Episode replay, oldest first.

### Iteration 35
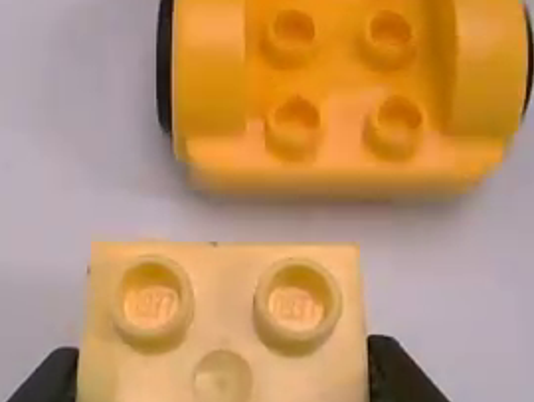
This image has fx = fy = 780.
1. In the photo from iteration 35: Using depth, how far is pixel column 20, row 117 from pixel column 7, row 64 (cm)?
Looks like 1.3 cm.
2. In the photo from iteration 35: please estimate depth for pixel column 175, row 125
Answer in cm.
The depth is 12.3 cm.

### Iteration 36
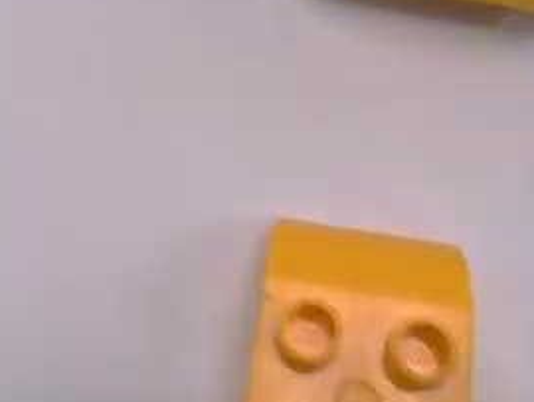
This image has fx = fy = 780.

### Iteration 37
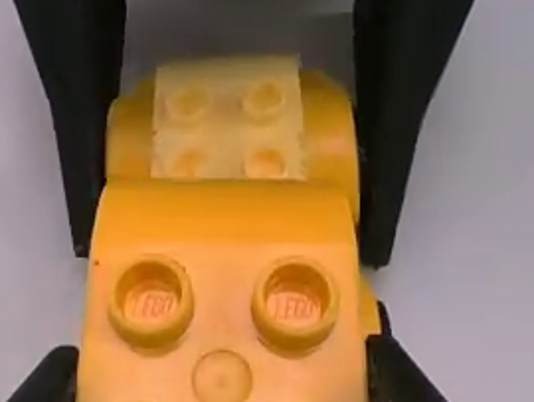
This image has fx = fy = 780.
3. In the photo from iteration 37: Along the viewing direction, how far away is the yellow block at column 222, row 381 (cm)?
8.6 cm or so.
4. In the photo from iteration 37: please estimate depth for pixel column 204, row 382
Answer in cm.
It's 8.6 cm away.
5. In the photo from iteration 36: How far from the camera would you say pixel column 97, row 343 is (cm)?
Around 13.5 cm.
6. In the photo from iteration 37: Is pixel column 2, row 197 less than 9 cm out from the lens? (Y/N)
N.
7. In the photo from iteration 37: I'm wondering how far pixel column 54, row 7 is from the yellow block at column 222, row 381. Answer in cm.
That's roughly 9.5 cm.
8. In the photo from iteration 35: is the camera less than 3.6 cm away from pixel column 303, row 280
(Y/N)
N.
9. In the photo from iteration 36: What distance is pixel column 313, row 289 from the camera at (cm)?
11.8 cm from the camera.
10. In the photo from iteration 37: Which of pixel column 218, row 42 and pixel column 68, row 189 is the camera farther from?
Farther: pixel column 218, row 42
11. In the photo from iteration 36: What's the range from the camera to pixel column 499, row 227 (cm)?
It's about 14.6 cm away.
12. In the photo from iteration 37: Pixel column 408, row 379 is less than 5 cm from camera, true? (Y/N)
N.
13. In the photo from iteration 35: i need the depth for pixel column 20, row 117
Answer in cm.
The camera is 14.5 cm from pixel column 20, row 117.
